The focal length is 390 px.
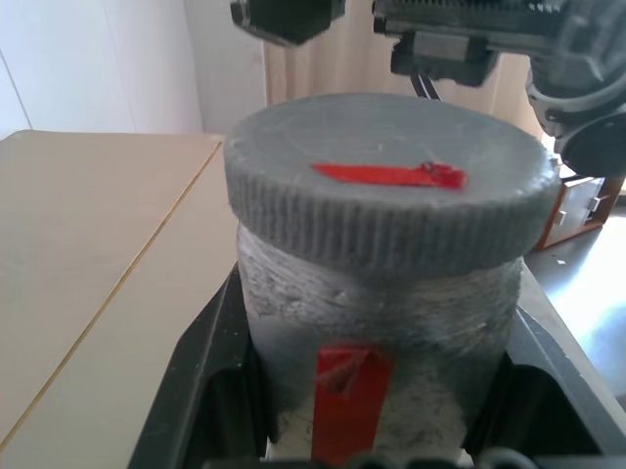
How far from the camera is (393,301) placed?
0.052 meters

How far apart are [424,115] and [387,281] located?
0.033 metres

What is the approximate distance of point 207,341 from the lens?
6.3 cm

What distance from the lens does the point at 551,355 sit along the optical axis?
0.062 meters

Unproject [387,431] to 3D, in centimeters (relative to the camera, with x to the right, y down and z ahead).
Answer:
(1.2, 3.1, 6.1)

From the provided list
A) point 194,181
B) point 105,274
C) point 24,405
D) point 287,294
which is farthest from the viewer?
point 194,181

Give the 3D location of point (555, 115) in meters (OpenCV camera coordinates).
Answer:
(0.152, -0.076, 0.240)

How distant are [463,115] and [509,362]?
0.042 metres

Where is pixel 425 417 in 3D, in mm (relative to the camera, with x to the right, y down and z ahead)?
(18, 29, 60)

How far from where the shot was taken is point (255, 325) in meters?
0.061

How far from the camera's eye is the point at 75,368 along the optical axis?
0.265 m

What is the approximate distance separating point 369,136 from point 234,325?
0.125ft

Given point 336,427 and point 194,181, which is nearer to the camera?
point 336,427

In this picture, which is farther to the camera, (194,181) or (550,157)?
(194,181)

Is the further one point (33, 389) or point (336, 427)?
point (33, 389)

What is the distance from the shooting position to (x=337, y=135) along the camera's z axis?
6.0cm

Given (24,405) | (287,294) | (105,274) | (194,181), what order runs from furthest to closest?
1. (194,181)
2. (105,274)
3. (24,405)
4. (287,294)

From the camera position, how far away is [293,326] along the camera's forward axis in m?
0.056

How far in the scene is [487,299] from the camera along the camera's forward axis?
2.14 inches

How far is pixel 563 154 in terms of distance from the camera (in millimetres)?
258

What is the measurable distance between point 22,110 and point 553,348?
99.7 cm

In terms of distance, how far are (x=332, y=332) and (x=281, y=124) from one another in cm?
3.4
